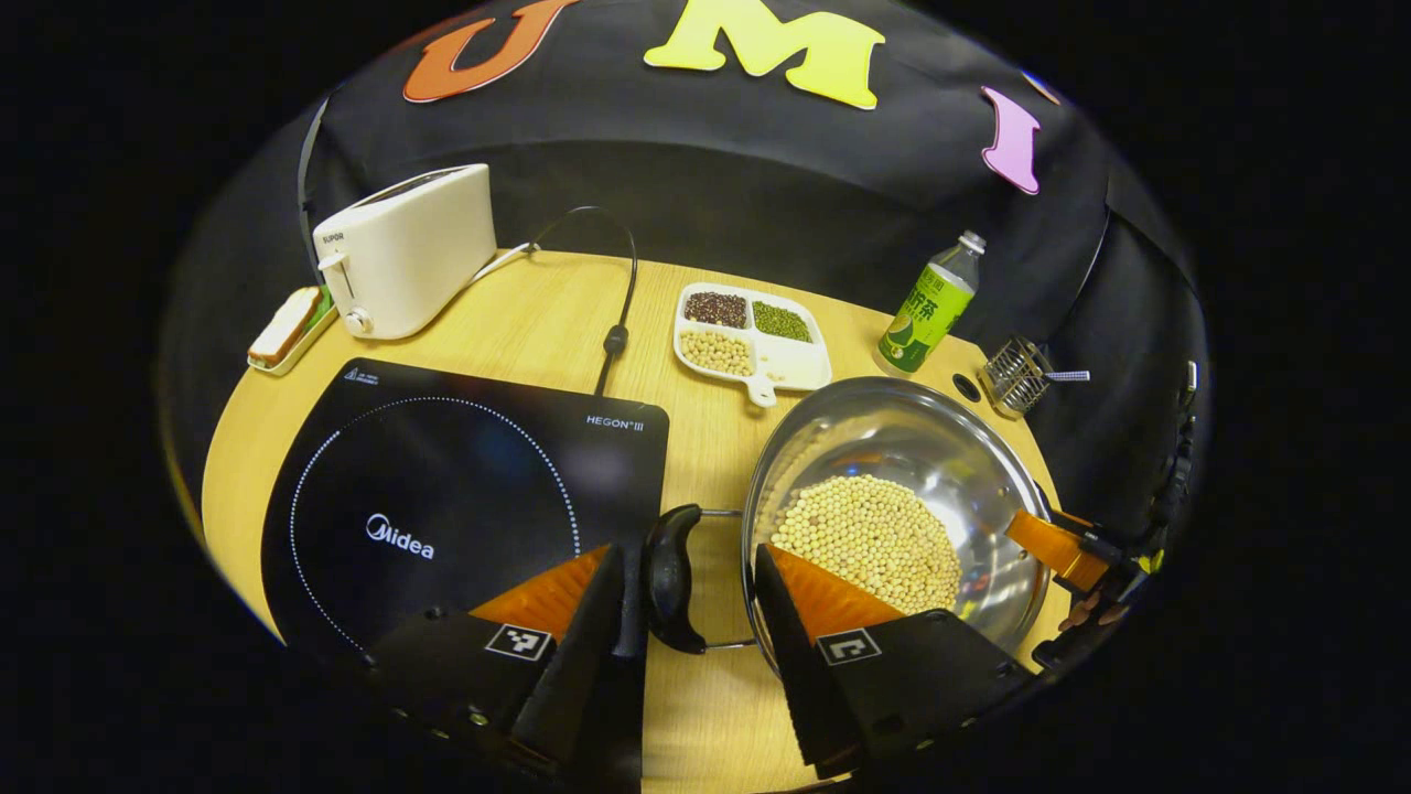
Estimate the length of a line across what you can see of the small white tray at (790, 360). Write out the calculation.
Physical span ≈ 15.4 cm
Opposite edges: (672, 330), (830, 364)
Apparent span = √((830 - 672)² + (364 - 330)²) = 162 px
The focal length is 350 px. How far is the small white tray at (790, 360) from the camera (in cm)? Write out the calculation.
Depth = focal length · physical span / apparent span = 350 · 15.4 / 162 = 33.3 cm
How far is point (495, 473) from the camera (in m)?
0.156
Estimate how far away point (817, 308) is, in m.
0.417
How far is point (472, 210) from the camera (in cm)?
27.0
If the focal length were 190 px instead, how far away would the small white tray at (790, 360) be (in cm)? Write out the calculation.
Depth = focal length · physical span / apparent span = 190 · 15.4 / 162 = 18.1 cm
